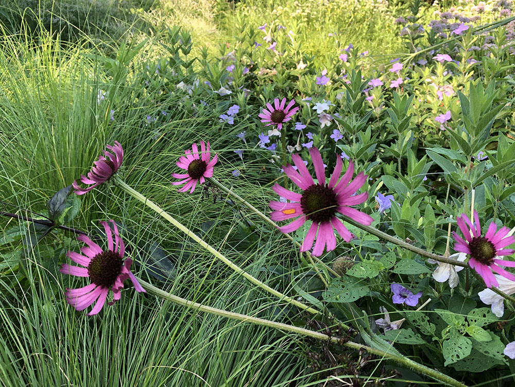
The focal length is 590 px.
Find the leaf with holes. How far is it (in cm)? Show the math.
Location: (476, 363)
Edge pixels: (450, 365), (501, 361)
Span in the image = sqrt((501 - 450)**2 + (365 - 361)**2) = 51 px
Real span ~ 4.3 cm
Depth = focal length * real span / span in the image = 590 * 4.3 / 51 = 49.7 cm
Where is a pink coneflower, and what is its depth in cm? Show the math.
Location: (320, 202)
Edge pixels: (313, 255), (338, 157)
Span in the image = sqrt((338 - 313)**2 + (255 - 157)**2) = 101 px
Real span ~ 7.5 cm
Depth = focal length * real span / span in the image = 590 * 7.5 / 101 = 43.8 cm
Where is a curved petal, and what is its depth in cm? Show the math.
Location: (318, 165)
Edge pixels: (313, 147), (323, 184)
Span in the image = sqrt((323 - 313)**2 + (184 - 147)**2) = 38 px
Real span ~ 2.9 cm
Depth = focal length * real span / span in the image = 590 * 2.9 / 38 = 45.0 cm
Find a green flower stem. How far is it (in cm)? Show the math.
Location: (211, 248)
Edge pixels: (114, 180), (318, 313)
Span in the image = sqrt((318 - 114)**2 + (313 - 180)**2) = 244 px
Real span ~ 22.1 cm
Depth = focal length * real span / span in the image = 590 * 22.1 / 244 = 53.4 cm
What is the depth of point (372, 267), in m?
0.539
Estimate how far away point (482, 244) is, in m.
0.436
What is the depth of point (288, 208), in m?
0.453
